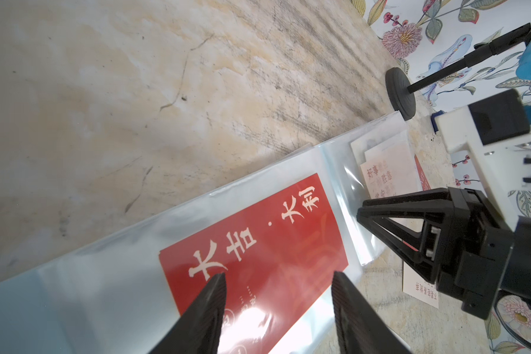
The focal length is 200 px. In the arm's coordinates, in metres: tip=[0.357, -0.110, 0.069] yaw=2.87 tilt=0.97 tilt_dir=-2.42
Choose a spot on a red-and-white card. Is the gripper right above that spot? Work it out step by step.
Red-and-white card: pixel (276, 247)
Spot straight below the gripper: (235, 271)
Error right in the picture ~ 0.032 m
Error up in the picture ~ 0.013 m
Picture right, in the arm's axes = (cos(yaw), sin(yaw)) = (cos(2.87), sin(2.87)) = (-0.963, 0.268)
Picture up, in the arm's axes = (-sin(yaw), cos(yaw)) = (-0.268, -0.963)
Move = error right * picture right + error up * picture up = 0.032 * (-0.963, 0.268) + 0.013 * (-0.268, -0.963) = (-0.034, -0.004) m
Goal = tip + move = (0.357, -0.110) + (-0.034, -0.004) = (0.323, -0.114) m
Distance to move = sqrt((-0.034)**2 + (-0.004)**2) = 0.034 m
Lined up (within 0.02 m)? 0.034 >= 0.02, so no
